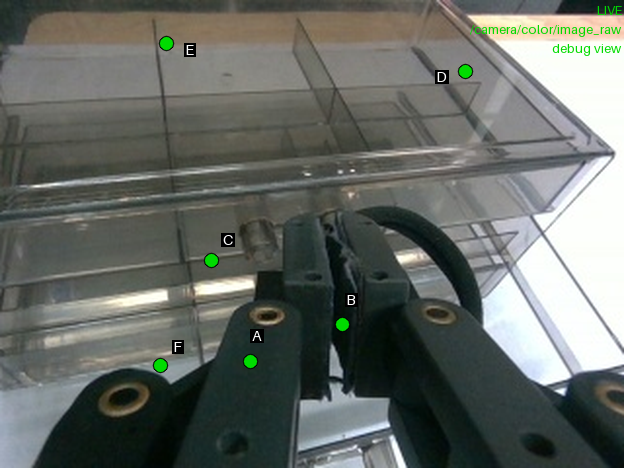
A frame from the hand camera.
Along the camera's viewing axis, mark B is 87 mm out.
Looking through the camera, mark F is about 187 mm away.
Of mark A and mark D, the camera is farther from mark D.
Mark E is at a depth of 206 mm.
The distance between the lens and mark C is 142 mm.
